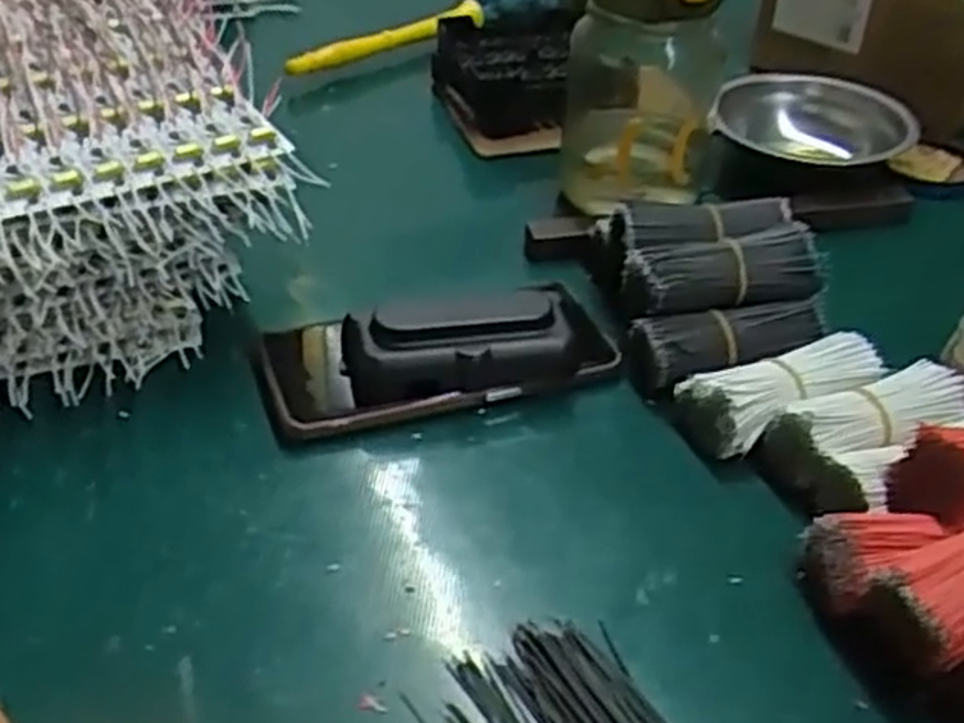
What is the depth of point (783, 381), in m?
0.430
